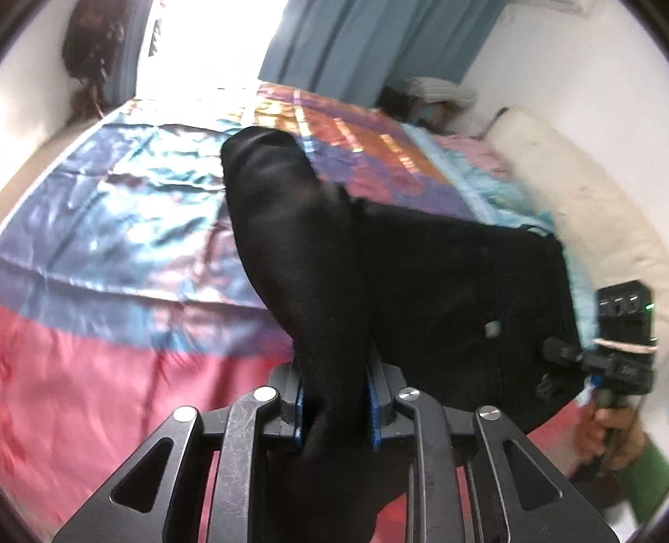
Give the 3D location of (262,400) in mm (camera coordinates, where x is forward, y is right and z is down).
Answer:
(74, -22, 40)

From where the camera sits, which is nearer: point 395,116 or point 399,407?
point 399,407

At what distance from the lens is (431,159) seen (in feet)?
3.60

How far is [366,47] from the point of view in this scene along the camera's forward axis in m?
1.54

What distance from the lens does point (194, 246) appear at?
0.33 metres

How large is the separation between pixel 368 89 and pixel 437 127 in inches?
26.59

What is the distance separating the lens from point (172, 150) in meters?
0.46

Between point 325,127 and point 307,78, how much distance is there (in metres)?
1.39

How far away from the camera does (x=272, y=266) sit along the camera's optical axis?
0.354 ft

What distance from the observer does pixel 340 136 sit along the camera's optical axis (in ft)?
2.75

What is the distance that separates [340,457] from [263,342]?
22.0cm

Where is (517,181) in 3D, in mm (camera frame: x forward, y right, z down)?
(1146, 995, -493)

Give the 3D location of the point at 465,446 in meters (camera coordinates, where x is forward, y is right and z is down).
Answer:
(0.061, 0.040, 0.053)

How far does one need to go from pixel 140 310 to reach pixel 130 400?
0.11 metres

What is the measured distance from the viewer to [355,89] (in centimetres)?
179.7

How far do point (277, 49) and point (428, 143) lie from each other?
144.5 cm

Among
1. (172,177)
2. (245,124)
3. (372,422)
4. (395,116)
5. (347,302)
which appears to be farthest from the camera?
(395,116)

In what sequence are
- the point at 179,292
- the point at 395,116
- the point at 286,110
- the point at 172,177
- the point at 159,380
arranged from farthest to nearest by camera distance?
the point at 395,116 > the point at 286,110 > the point at 172,177 > the point at 179,292 > the point at 159,380

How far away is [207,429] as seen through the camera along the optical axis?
6.3cm

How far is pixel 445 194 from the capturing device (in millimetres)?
852

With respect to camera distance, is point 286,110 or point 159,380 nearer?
point 159,380

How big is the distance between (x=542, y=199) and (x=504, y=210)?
380mm

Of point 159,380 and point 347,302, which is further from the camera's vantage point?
point 159,380
